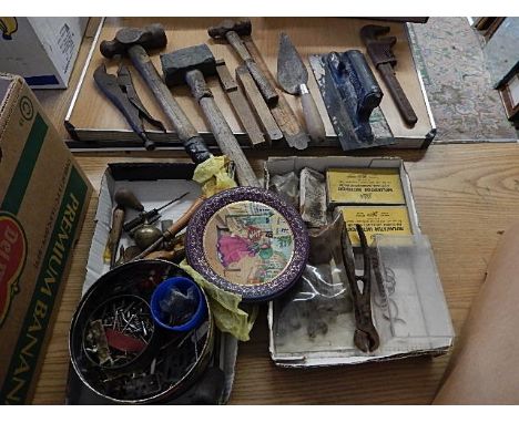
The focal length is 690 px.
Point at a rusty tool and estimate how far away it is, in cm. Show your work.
Pixel: (195, 79)
Edge pixels: (179, 50), (252, 185)
Apparent size = sqrt((252 - 179)^2 + (185 - 50)^2) = 153 px
Physical size ≈ 28.4 cm
Distance = focal length * physical size / apparent size = 690 * 28.4 / 153 = 128.1 cm
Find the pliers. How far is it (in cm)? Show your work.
Pixel: (360, 298)
Edge pixels: (345, 225), (368, 351)
Apparent size = sqrt((368 - 345)^2 + (351 - 225)^2) = 128 px
Physical size ≈ 19.1 cm
Distance = focal length * physical size / apparent size = 690 * 19.1 / 128 = 103.0 cm
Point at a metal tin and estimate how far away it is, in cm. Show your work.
Pixel: (142, 288)
Edge pixels: (105, 274), (174, 396)
Apparent size = sqrt((174 - 105)^2 + (396 - 274)^2) = 140 px
Physical size ≈ 20.5 cm
Distance = focal length * physical size / apparent size = 690 * 20.5 / 140 = 101.0 cm
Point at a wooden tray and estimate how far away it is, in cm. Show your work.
Pixel: (265, 34)
Edge pixels: (75, 94), (415, 68)
Apparent size = sqrt((415 - 75)^2 + (94 - 68)^2) = 341 px
Physical size ≈ 64.8 cm
Distance = focal length * physical size / apparent size = 690 * 64.8 / 341 = 131.1 cm
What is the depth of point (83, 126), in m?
1.24
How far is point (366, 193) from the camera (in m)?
1.17
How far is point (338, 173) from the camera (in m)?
1.19
